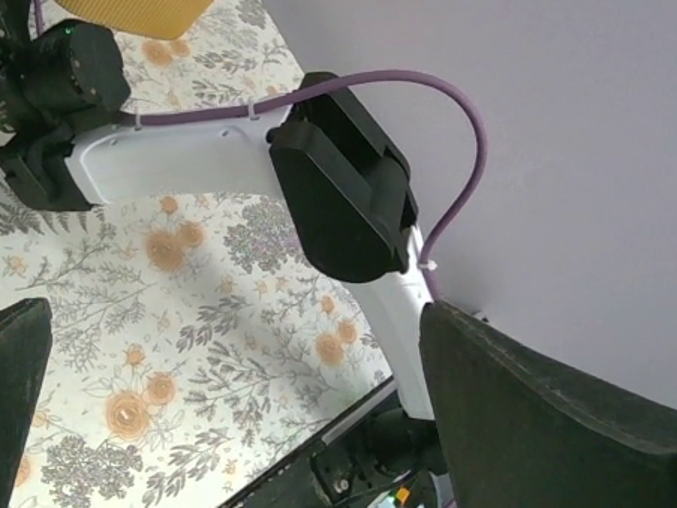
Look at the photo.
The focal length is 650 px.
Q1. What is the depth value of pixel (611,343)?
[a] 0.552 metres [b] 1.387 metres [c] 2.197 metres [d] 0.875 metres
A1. [d]

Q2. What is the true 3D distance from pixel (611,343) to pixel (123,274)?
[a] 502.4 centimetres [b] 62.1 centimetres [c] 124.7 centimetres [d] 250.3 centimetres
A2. [b]

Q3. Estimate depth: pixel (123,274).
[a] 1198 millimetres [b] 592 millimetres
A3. [b]

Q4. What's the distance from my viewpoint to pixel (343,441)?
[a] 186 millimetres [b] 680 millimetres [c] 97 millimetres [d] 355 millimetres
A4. [b]

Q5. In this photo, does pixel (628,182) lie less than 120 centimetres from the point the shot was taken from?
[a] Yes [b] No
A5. [a]

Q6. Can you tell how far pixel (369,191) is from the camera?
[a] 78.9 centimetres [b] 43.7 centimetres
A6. [b]

